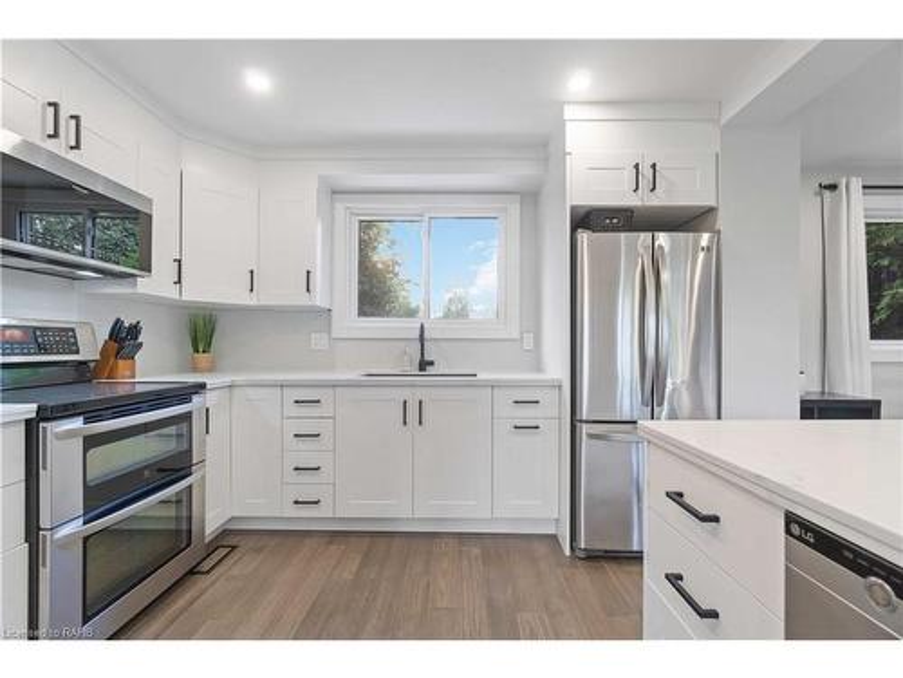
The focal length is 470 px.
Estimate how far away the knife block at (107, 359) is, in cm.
228.9
